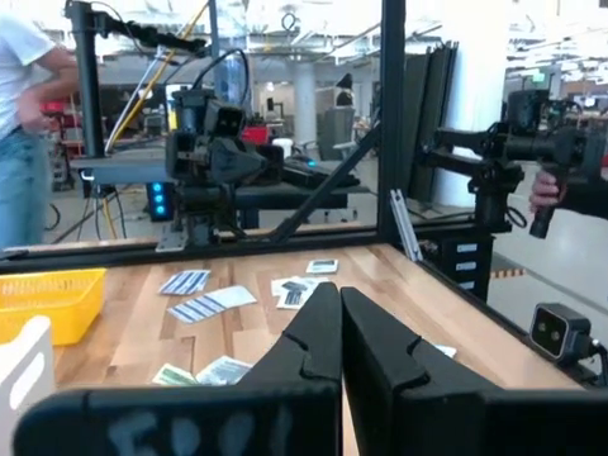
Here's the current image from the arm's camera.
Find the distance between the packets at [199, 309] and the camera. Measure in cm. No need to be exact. 51 centimetres
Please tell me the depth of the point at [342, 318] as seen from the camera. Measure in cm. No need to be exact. 9 centimetres
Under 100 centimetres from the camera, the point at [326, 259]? Yep
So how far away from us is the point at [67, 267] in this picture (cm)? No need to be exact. 67 centimetres
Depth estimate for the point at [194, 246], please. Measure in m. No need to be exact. 0.70 metres
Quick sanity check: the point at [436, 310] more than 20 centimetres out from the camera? Yep
